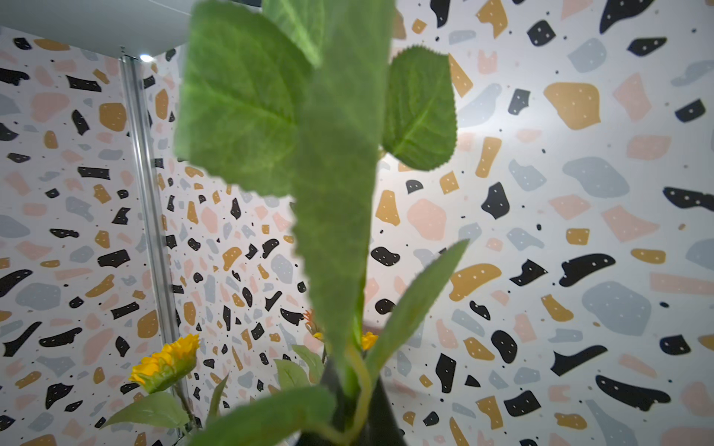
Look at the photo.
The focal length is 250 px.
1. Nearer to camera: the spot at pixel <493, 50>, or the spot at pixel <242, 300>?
The spot at pixel <493, 50>
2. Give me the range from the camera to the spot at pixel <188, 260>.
65.2cm
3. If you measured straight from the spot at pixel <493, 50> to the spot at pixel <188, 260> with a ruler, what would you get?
75.3cm
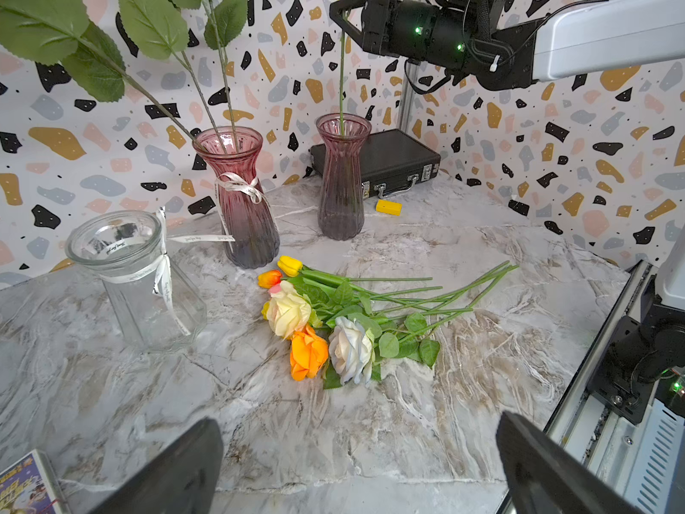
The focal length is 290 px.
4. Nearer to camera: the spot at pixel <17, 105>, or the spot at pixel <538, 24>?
The spot at pixel <538, 24>
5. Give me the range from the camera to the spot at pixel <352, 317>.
43.0cm
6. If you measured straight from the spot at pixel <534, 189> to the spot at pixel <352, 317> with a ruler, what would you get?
64.6cm
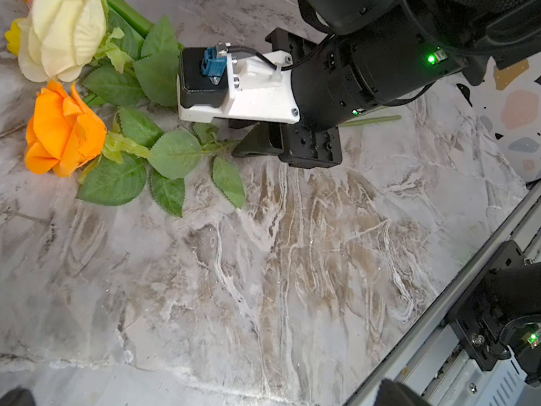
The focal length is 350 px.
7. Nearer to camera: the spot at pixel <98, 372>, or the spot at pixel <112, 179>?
The spot at pixel <98, 372>
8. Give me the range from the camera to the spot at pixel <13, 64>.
26.6cm
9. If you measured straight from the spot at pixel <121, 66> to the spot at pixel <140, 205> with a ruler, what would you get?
11.0cm
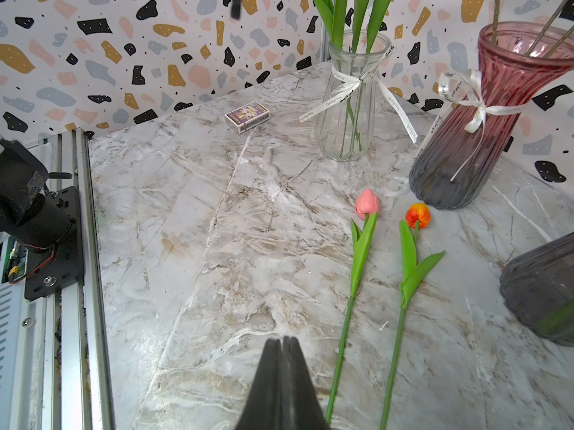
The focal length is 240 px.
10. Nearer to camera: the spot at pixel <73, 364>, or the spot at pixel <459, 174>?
The spot at pixel <73, 364>
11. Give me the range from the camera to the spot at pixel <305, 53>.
75.5cm
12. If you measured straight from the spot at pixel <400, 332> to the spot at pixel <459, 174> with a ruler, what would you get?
21.7cm
